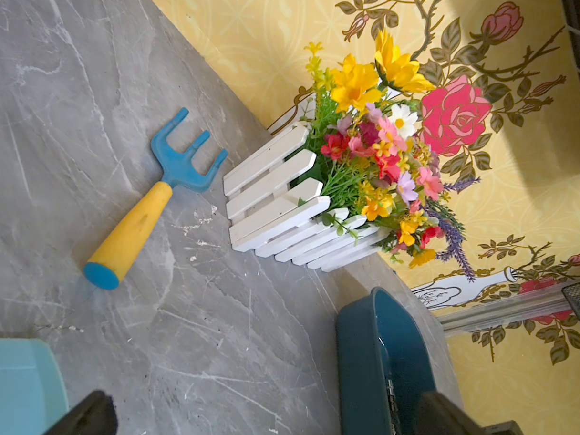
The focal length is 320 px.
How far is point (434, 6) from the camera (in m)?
0.416
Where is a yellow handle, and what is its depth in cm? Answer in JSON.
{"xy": [110, 262], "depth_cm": 21.3}
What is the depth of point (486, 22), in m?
0.422
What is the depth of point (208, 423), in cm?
24.6
